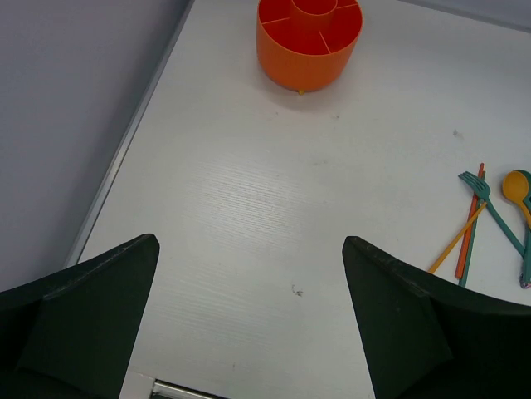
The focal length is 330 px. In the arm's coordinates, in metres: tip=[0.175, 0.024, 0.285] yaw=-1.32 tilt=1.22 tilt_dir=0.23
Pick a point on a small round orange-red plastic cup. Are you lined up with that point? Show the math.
Small round orange-red plastic cup: pixel (307, 37)
Spot straight below the gripper: (245, 290)
Gap right in the image: about 0.077 m
Gap up in the image: about 0.331 m
Image right, in the arm's axes = (cos(yaw), sin(yaw)) = (cos(-1.32), sin(-1.32)) = (0.248, -0.969)
Image up, in the arm's axes = (-sin(yaw), cos(yaw)) = (0.969, 0.248)
Move = gap right * image right + gap up * image up = 0.077 * (0.248, -0.969) + 0.331 * (0.969, 0.248) = (0.340, 0.007) m
Target = tip + move = (0.175, 0.024) + (0.340, 0.007) = (0.515, 0.031) m
Length of the move = sqrt(0.340^2 + 0.007^2) = 0.340 m
Lined up (within 0.02 m)? 0.340 >= 0.02, so no
